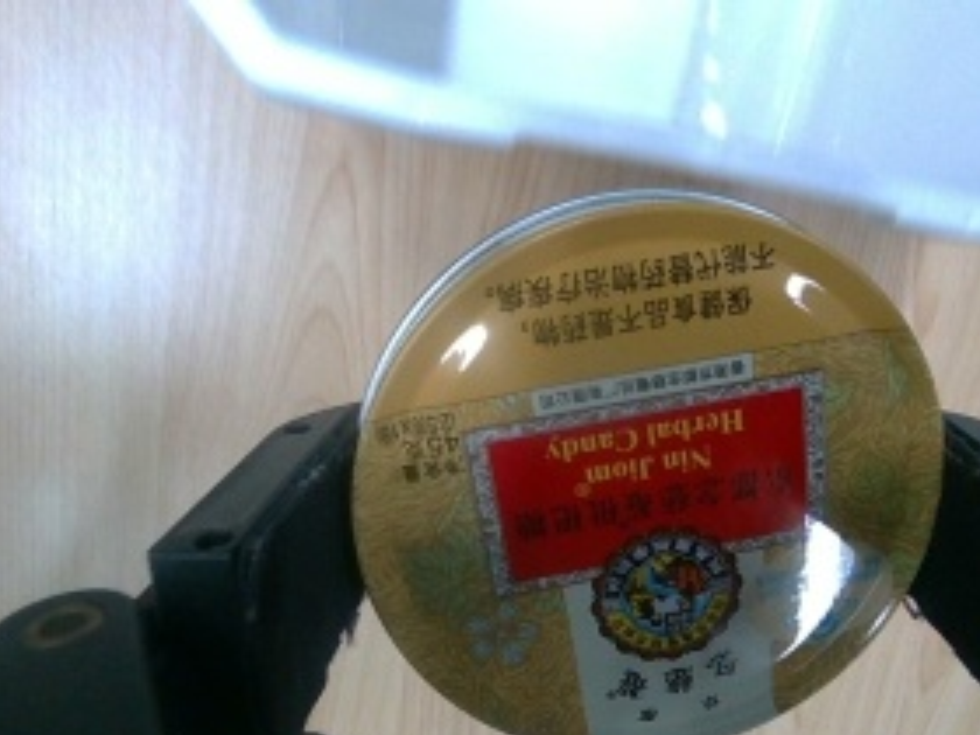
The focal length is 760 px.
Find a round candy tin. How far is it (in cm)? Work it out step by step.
Position in the image: (649, 470)
Opposite edges: (355, 474), (939, 474)
Size in the image = 939 - 355 = 584 px
Physical size ≈ 6.5 cm
Depth = focal length × physical size / size in the image = 760 × 6.5 / 584 = 8.5 cm
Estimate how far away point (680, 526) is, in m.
0.083
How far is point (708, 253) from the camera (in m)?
0.075
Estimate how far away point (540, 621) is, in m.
0.085
